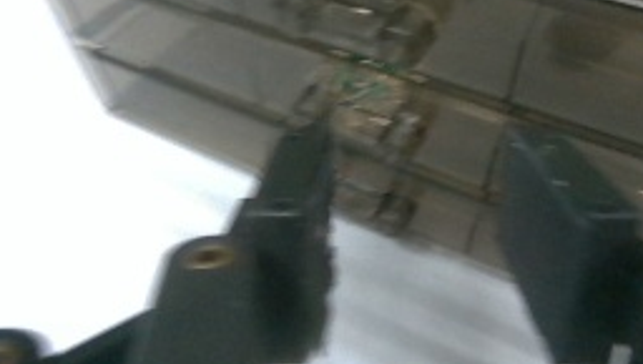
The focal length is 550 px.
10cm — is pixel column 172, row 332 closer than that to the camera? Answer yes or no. Yes
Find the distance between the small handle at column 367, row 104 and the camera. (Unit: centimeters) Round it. 14cm from the camera.
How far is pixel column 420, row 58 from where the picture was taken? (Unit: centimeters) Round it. Somewhere near 11cm.
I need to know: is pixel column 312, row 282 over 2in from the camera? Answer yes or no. Yes
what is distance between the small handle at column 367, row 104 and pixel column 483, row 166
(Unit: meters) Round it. Estimated: 0.03m.
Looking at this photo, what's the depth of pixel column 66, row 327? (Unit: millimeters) I'd estimate 174mm.
